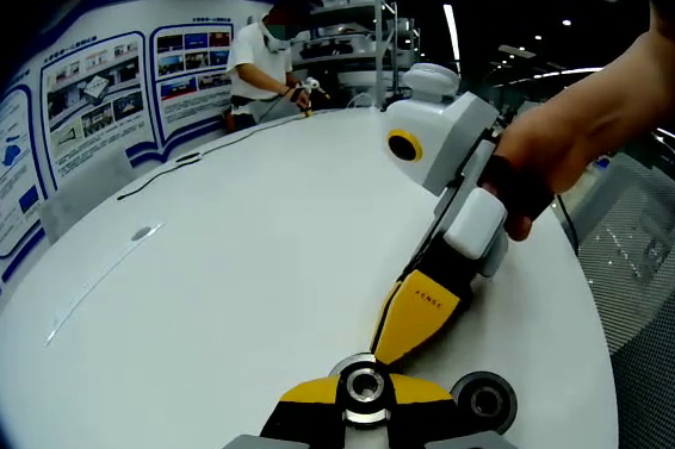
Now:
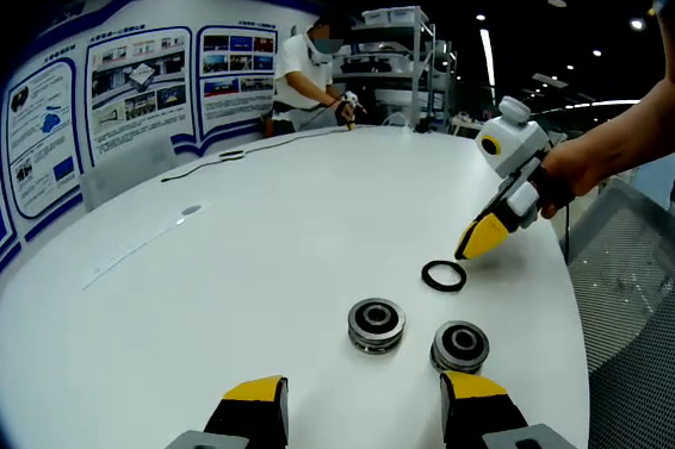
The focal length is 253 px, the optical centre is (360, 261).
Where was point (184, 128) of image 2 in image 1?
[144, 135]
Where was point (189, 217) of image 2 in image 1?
[138, 244]
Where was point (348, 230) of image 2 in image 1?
[317, 242]
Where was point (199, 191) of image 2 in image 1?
[157, 205]
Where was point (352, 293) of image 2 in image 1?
[329, 340]
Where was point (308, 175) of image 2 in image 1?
[267, 173]
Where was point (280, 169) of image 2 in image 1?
[238, 169]
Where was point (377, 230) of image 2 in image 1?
[352, 238]
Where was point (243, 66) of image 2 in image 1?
[200, 63]
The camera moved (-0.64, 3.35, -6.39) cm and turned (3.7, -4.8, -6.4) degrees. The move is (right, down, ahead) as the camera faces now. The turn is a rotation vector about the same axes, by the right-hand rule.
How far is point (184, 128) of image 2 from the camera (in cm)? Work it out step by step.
In image 1: (144, 135)
Lens distortion: too large to triangulate
Depth ~ 150.4 cm
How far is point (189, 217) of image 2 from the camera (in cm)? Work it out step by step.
In image 1: (138, 244)
Lens distortion: too large to triangulate
Depth ~ 36.2 cm
